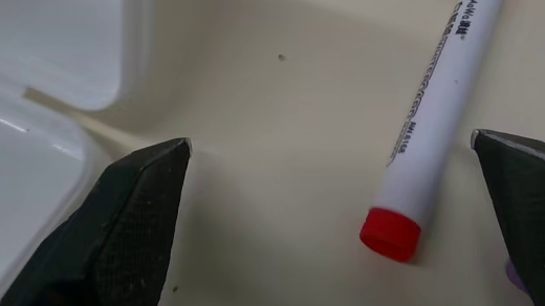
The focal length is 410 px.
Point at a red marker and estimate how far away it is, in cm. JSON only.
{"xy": [399, 214], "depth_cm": 10.1}
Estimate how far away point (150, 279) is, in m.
0.075
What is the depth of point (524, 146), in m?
0.083
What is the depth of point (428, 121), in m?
0.115
